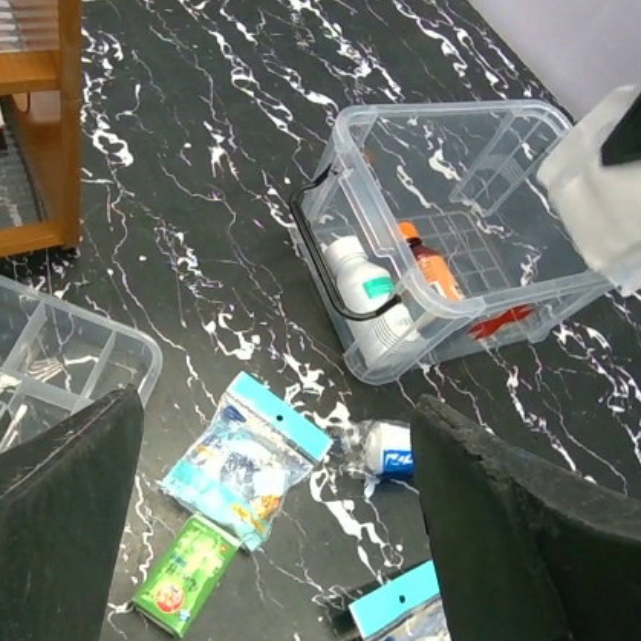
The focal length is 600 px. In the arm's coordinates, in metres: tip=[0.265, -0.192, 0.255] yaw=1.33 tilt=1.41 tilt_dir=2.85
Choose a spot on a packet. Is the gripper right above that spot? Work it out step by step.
Packet: at (257, 447)
Where the gripper would land: (149, 562)
Error right in the image ~ 0.060 m
Error up in the image ~ 0.071 m
Image right, in the arm's axes = (cos(yaw), sin(yaw)) = (cos(1.33), sin(1.33)) = (0.238, 0.971)
Image up, in the arm's axes = (-sin(yaw), cos(yaw)) = (-0.971, 0.238)
Move = error right * image right + error up * image up = 0.060 * (0.238, 0.971) + 0.071 * (-0.971, 0.238) = (-0.055, 0.075) m
Target = tip + move = (0.265, -0.192) + (-0.055, 0.075) = (0.210, -0.117) m
Distance to move = sqrt((-0.055)**2 + 0.075**2) = 0.093 m
Lined up (within 0.02 m)? 0.093 >= 0.02, so no
